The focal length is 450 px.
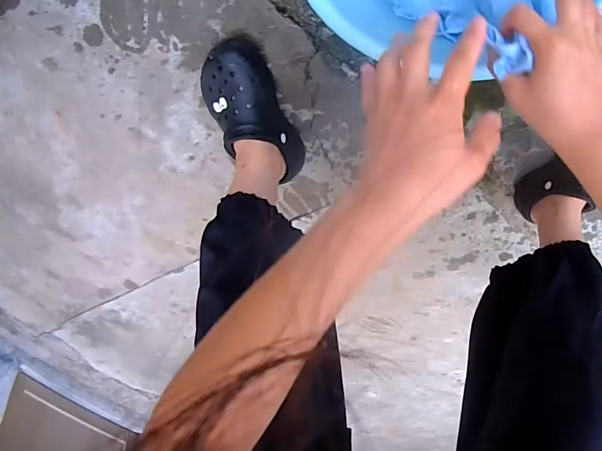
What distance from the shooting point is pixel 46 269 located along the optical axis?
4.144ft

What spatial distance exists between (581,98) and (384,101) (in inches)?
5.60

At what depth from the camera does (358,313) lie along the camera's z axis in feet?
3.964

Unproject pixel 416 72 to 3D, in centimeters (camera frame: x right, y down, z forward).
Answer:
(7.7, -11.0, 29.3)

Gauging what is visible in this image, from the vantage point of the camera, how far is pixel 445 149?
27.1 centimetres

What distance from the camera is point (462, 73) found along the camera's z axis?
0.281 m

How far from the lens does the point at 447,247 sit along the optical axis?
0.941 m

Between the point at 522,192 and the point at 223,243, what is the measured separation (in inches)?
22.22

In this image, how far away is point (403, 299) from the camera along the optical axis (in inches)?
44.32

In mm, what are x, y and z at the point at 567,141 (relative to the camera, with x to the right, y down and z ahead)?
(184, -65, 270)

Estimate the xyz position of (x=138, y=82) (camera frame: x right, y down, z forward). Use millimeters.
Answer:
(-298, -258, 733)

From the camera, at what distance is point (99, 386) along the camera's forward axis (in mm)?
2006

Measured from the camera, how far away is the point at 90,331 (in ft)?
5.408

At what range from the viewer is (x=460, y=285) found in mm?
1041
